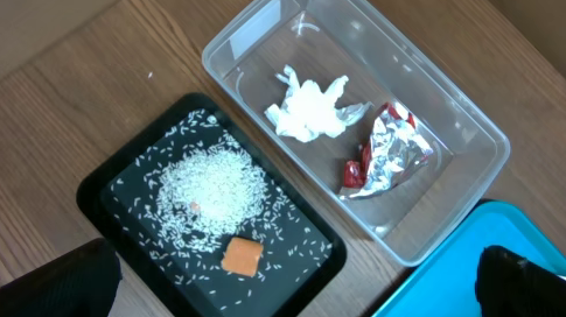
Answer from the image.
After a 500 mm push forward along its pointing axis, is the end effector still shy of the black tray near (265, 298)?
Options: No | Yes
No
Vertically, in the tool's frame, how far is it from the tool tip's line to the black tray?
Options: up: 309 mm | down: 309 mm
down: 309 mm
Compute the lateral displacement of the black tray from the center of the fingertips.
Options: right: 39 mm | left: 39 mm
left: 39 mm
